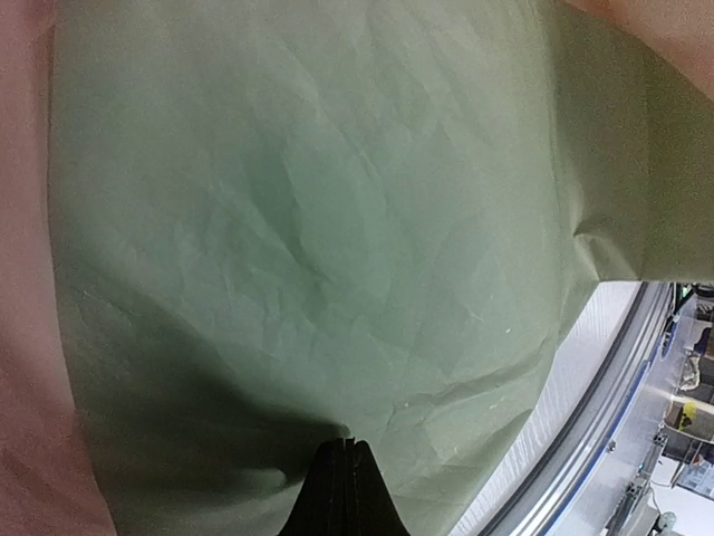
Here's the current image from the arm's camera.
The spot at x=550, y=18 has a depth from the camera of 11 centimetres.
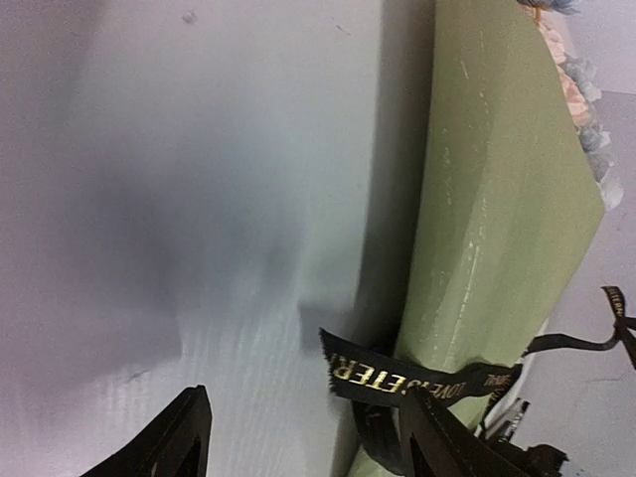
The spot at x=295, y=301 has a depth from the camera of 14 centimetres.
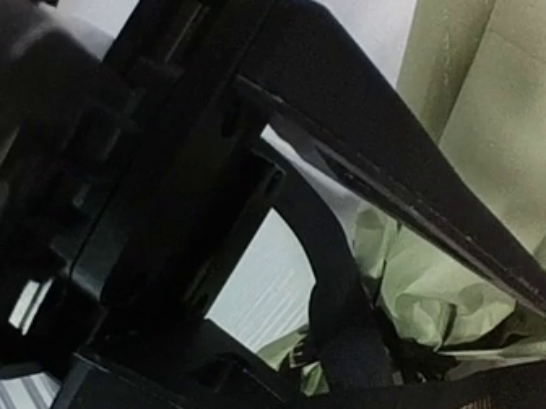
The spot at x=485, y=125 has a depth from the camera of 17 centimetres.
